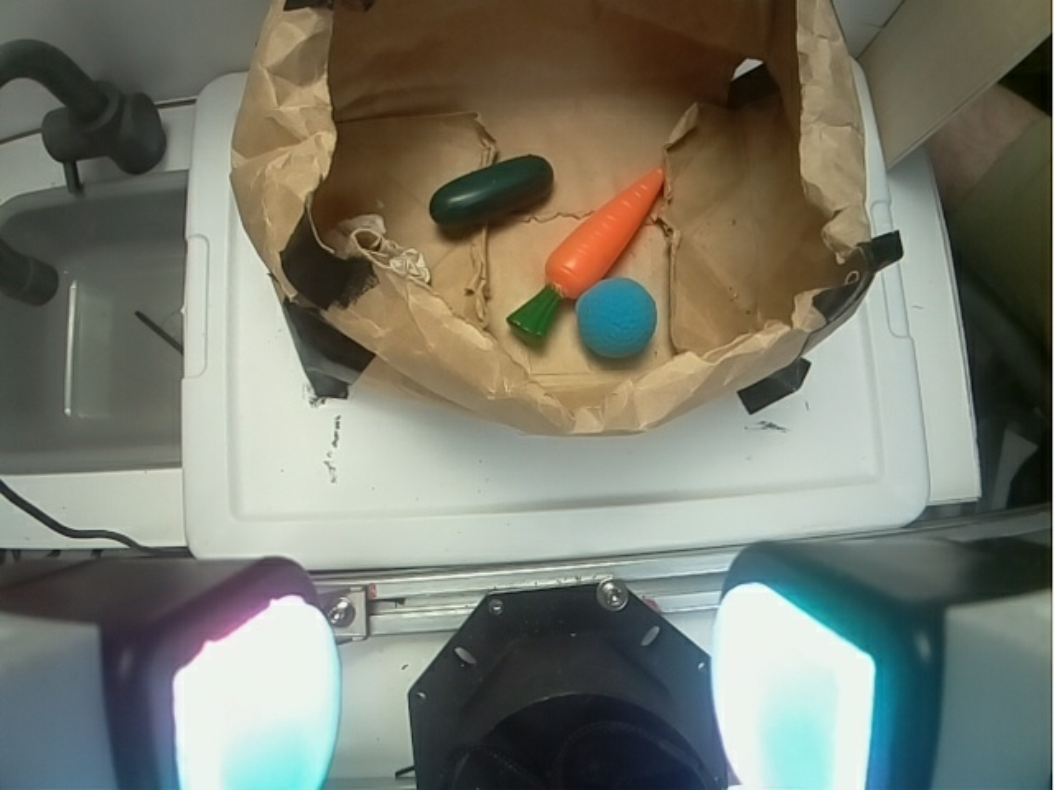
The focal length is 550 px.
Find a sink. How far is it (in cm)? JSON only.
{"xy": [83, 329], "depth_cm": 30.8}
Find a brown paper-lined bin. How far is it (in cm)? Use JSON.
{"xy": [297, 99], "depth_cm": 19.7}
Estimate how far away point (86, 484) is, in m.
0.297
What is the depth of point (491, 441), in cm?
29.5
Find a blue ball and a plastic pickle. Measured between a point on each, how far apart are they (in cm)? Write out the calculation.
Blue ball: at (616, 316), depth ≈ 26.7 cm
Plastic pickle: at (489, 190), depth ≈ 28.1 cm
Difference in the image plane ≈ 9.3 cm
Depth difference = 28.1 - 26.7 = 1.4 cm
Distance = sqrt(difference in the image plane^2 + depth difference^2) = sqrt(9.3^2 + 1.4^2) = 9.4 cm
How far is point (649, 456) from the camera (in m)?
0.295
